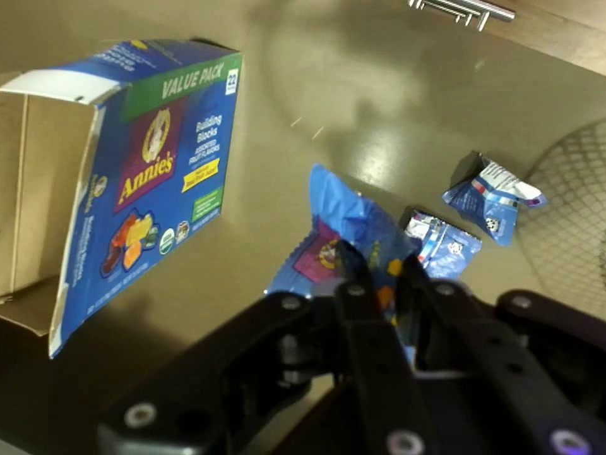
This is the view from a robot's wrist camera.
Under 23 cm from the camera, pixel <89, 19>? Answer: no
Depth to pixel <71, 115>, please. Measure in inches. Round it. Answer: 11 in
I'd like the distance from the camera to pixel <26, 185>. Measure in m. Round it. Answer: 0.27 m
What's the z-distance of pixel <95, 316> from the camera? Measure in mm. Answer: 609 mm
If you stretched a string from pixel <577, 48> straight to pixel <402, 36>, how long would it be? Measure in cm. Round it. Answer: 14 cm
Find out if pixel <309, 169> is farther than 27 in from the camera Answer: no
